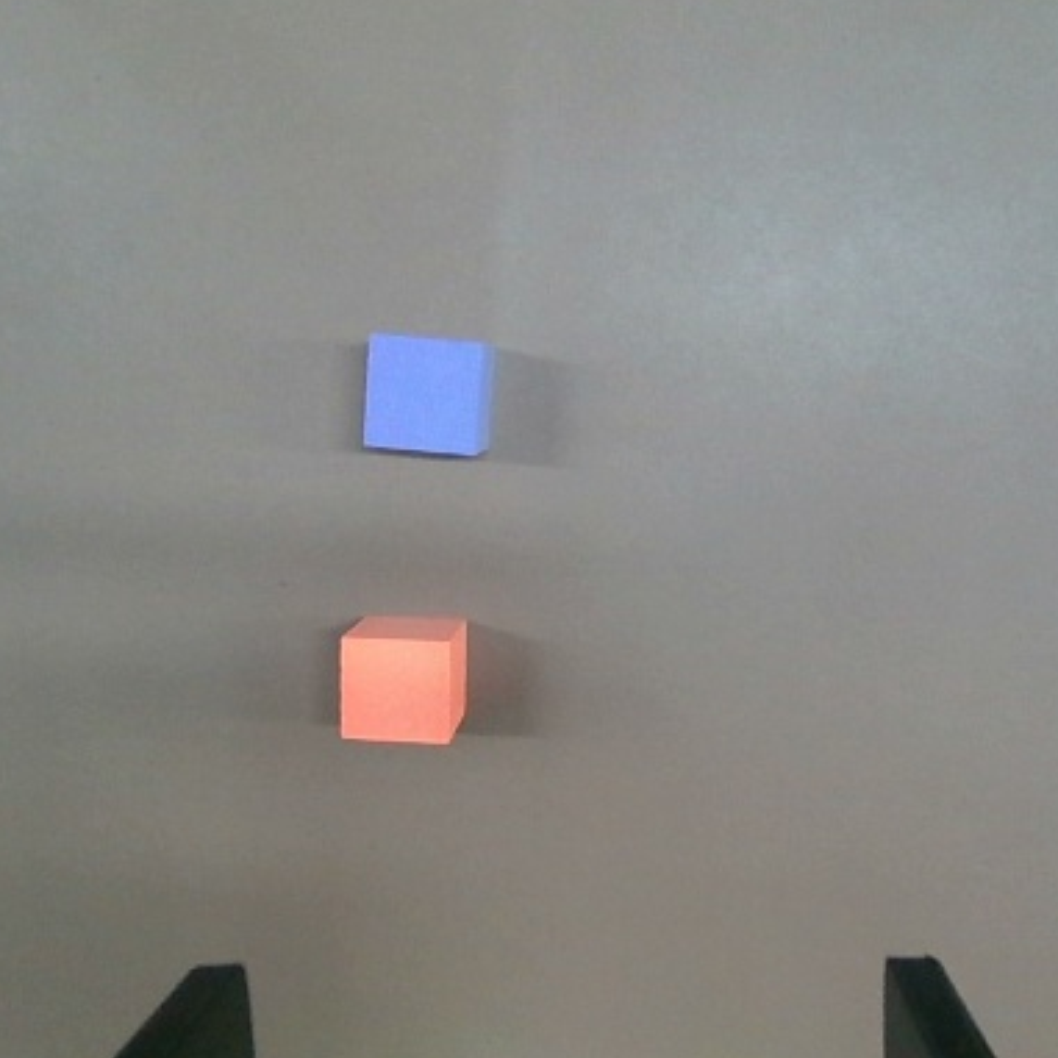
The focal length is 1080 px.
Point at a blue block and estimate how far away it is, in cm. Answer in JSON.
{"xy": [426, 404], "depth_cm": 57.9}
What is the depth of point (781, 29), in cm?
59.3
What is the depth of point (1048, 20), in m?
0.59
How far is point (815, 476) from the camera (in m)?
0.64
